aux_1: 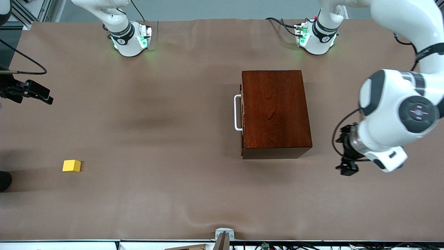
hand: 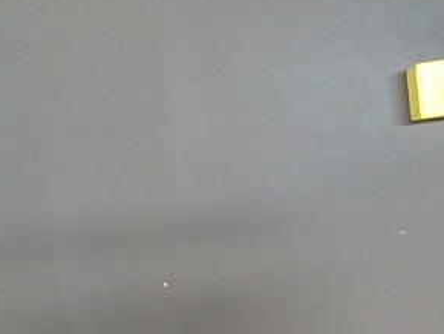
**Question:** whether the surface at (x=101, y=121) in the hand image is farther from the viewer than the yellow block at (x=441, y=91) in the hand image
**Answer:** Yes

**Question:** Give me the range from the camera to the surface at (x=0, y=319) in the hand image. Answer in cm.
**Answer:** Approximately 63.0 cm

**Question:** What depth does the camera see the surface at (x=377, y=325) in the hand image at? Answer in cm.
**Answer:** Approximately 58.4 cm

